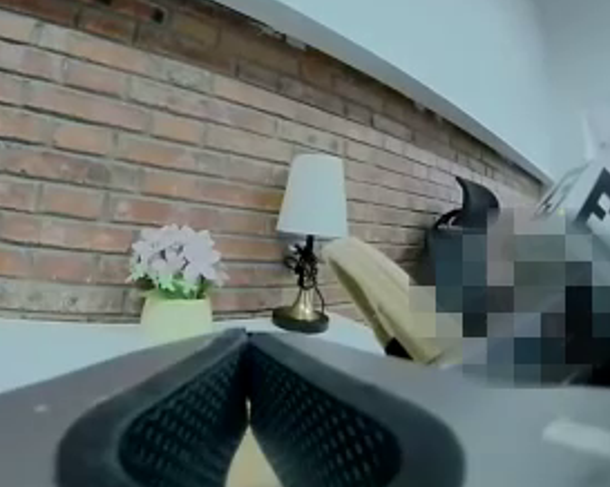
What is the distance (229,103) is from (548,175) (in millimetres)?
2305

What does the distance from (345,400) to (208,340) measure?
0.049 metres

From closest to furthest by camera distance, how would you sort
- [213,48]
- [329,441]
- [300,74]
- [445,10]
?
1. [329,441]
2. [213,48]
3. [300,74]
4. [445,10]

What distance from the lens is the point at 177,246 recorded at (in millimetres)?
578

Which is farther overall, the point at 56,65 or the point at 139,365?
the point at 56,65

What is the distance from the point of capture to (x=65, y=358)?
41.5 cm

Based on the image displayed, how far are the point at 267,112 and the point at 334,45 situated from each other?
250mm

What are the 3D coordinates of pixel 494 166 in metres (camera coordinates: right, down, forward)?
(1.063, -0.383, 1.782)

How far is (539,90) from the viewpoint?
1.956 meters

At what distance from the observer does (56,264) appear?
0.503 meters

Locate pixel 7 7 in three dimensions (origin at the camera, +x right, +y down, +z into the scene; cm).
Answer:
(-51.3, -39.6, 34.9)

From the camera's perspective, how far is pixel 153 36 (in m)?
0.544

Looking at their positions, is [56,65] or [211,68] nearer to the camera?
[56,65]

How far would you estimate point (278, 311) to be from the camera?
788 millimetres

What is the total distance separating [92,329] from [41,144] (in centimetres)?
34.5

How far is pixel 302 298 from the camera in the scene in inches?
31.18

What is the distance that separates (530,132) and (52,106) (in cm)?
223.9

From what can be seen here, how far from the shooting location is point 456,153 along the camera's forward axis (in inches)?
56.51

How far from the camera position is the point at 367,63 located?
2.763ft

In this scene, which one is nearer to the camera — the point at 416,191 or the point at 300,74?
the point at 300,74

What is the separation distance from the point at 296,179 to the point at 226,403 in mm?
665

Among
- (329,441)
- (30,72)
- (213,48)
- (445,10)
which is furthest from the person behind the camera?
(445,10)

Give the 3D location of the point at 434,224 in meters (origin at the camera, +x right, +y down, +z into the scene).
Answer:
(0.511, -0.063, 1.339)
